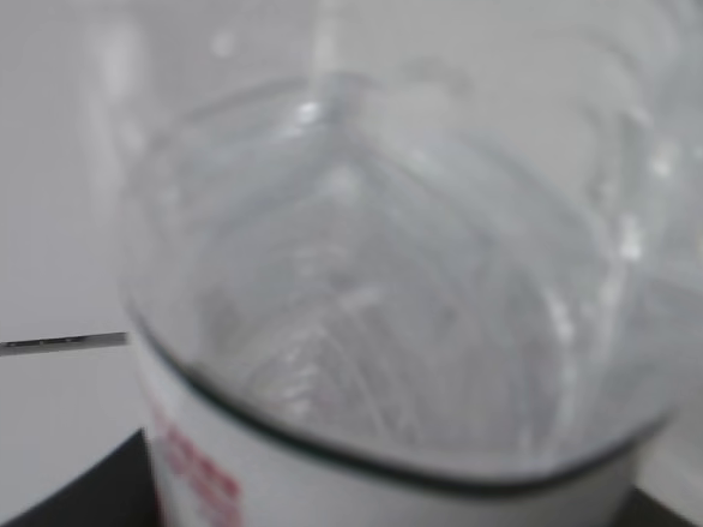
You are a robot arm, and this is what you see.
The depth of the surface at 113,436 is three hundred forty-six millimetres.
In this image, the depth of the surface at 11,396 is roughly three hundred twenty-seven millimetres.
Looking through the camera, the surface at 31,408 is about three hundred thirty-one millimetres away.
The scene depth at the surface at 30,264 is three hundred twenty-four millimetres.
